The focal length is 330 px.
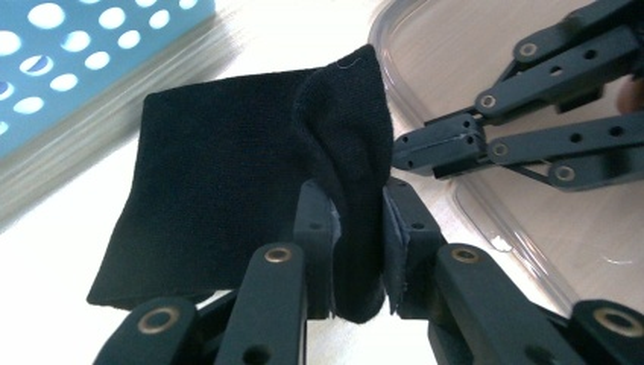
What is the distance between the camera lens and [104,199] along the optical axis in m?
0.147

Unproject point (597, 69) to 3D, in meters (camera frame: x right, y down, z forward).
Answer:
(0.094, -0.039, 0.111)

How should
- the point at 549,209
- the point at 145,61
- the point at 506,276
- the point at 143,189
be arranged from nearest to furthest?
the point at 506,276 < the point at 143,189 < the point at 145,61 < the point at 549,209

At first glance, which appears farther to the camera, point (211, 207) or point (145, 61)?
point (145, 61)

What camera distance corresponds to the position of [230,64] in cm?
16.3

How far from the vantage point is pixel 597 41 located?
110mm

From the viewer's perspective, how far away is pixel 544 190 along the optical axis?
18.5cm

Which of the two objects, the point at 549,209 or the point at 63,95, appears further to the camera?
the point at 549,209

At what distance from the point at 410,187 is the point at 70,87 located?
139 mm

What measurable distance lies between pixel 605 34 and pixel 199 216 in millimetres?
157

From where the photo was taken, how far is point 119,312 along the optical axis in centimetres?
14.4

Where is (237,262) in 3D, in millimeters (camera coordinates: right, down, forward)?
(-31, 29, 121)

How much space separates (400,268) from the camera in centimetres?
7.8

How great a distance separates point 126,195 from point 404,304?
130 millimetres

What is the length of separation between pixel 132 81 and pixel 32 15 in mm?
55

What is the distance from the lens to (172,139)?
138 mm

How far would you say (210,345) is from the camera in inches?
2.38
